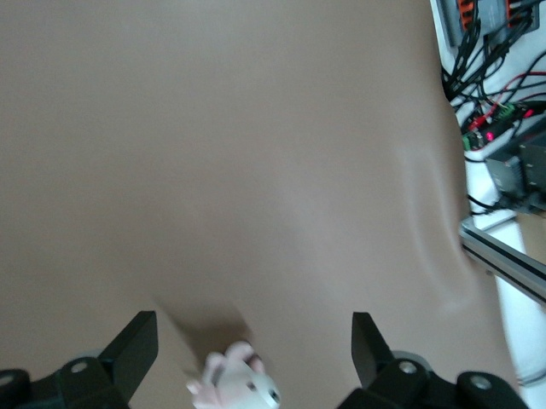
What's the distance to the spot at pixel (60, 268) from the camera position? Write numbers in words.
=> Twenty-one inches.
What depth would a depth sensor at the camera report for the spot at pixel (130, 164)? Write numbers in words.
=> Twenty inches.
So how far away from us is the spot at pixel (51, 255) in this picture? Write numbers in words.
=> Twenty-one inches.
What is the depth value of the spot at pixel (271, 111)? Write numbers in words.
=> Twenty inches.
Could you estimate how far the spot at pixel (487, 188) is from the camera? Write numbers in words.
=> Twenty-three inches.
